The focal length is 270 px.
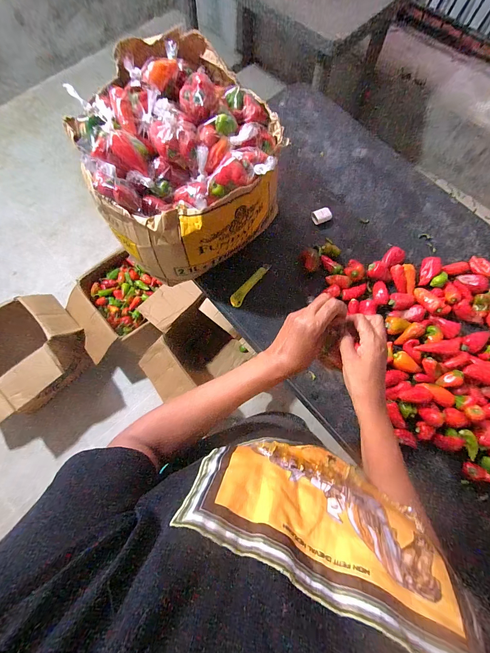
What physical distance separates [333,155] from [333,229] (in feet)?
0.84

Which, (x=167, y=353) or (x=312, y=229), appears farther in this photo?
(x=167, y=353)

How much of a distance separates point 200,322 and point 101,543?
0.99 m

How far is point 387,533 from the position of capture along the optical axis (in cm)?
21.6

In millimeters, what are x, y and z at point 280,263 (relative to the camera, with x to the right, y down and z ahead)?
(97, -171, 734)

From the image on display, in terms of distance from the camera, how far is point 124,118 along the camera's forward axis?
522 millimetres

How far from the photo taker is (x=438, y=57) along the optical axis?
144.2 cm

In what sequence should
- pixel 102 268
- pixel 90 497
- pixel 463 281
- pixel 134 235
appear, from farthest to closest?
1. pixel 102 268
2. pixel 463 281
3. pixel 134 235
4. pixel 90 497

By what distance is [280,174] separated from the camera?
0.80m

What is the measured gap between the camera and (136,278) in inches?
50.62

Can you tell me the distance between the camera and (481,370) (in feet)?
2.02

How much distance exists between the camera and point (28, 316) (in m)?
1.19

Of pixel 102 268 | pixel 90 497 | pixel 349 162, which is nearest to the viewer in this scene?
pixel 90 497

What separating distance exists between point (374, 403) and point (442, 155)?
1880 millimetres

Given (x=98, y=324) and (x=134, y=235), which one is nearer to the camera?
(x=134, y=235)

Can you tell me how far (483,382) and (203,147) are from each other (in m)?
0.77

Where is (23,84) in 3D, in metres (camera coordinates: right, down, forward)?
(-1.493, -1.630, 1.831)

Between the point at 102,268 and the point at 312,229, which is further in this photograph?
the point at 102,268

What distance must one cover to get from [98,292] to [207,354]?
57.6cm

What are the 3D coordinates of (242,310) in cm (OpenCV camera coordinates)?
(-0.7, -4.2, 71.1)

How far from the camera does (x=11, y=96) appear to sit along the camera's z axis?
1.84 metres

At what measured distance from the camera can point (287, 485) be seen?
0.23 meters

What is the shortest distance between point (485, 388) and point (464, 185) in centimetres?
152.9
